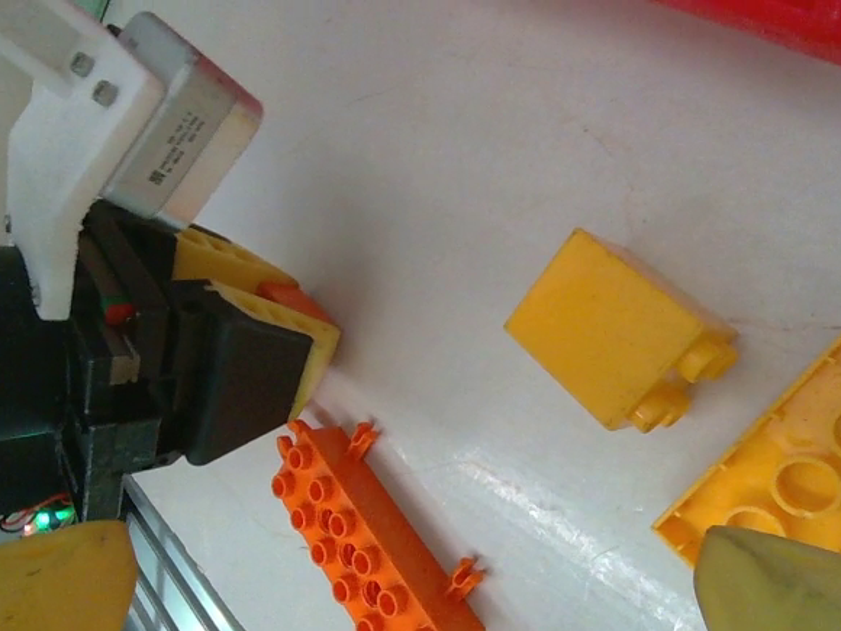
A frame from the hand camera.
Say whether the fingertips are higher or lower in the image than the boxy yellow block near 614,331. lower
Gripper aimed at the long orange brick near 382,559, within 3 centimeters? no
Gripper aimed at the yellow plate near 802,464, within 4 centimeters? no
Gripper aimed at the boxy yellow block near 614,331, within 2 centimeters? no
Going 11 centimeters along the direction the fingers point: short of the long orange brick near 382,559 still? no
